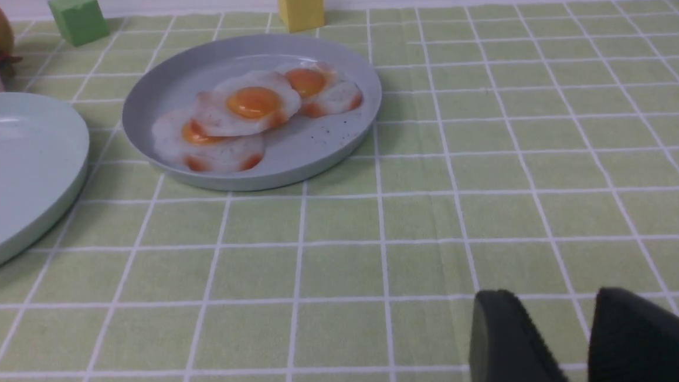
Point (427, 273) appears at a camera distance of 29.0 cm.
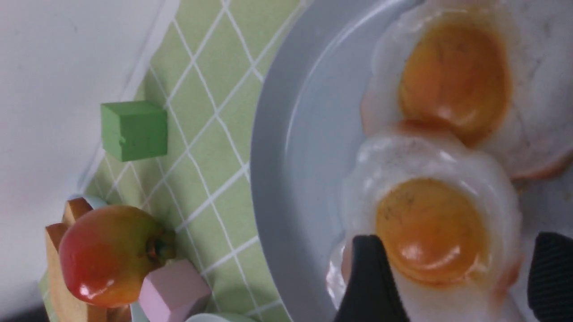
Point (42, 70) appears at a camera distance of 28.6 cm.
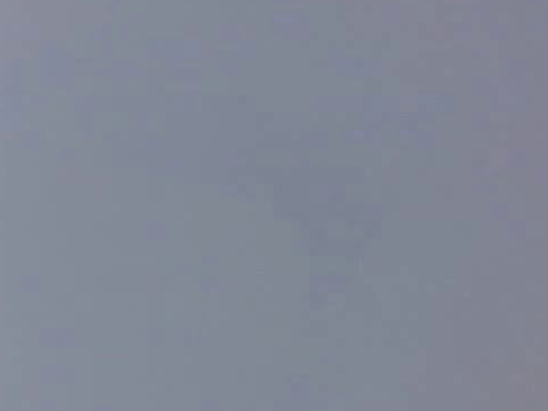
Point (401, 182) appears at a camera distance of 56.9 cm.
